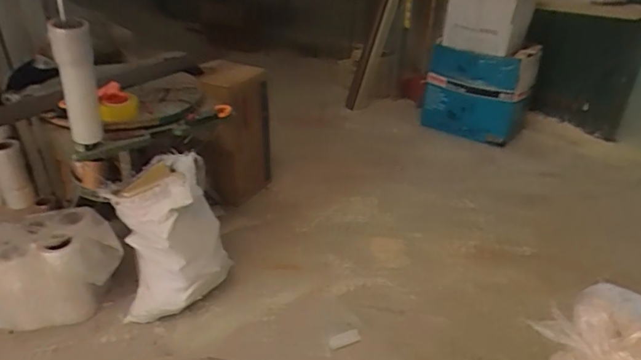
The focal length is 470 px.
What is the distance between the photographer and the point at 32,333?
5.640 feet

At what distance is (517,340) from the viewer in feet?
5.254

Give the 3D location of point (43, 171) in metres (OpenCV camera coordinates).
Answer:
(-1.359, -0.044, 2.313)

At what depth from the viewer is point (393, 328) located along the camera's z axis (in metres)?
1.720

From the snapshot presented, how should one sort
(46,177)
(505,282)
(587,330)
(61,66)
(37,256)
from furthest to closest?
(46,177) > (505,282) > (37,256) > (61,66) > (587,330)

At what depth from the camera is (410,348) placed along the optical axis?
164.9 centimetres

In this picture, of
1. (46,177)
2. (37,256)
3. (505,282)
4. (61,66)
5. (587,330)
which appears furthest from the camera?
(46,177)

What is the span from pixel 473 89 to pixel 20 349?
2442 millimetres

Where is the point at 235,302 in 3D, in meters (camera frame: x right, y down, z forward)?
(-0.333, 0.480, 1.843)

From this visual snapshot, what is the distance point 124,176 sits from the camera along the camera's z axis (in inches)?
74.04

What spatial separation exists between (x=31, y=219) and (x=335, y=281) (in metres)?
1.177

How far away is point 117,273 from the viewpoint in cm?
197.1

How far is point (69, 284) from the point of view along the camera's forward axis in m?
1.584

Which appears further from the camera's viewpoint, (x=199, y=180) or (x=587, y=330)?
(x=199, y=180)

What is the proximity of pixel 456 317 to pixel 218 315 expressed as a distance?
0.891 m

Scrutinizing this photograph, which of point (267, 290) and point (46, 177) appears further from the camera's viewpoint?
point (46, 177)

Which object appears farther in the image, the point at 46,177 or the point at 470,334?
the point at 46,177

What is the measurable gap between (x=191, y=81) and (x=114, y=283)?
0.918m

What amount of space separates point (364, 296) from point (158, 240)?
0.791 metres

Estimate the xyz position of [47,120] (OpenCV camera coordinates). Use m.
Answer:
(-0.964, -0.211, 1.662)

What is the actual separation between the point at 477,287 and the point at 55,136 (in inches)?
66.20

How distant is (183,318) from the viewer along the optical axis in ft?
5.773

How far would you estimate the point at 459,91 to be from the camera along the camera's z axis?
9.116ft
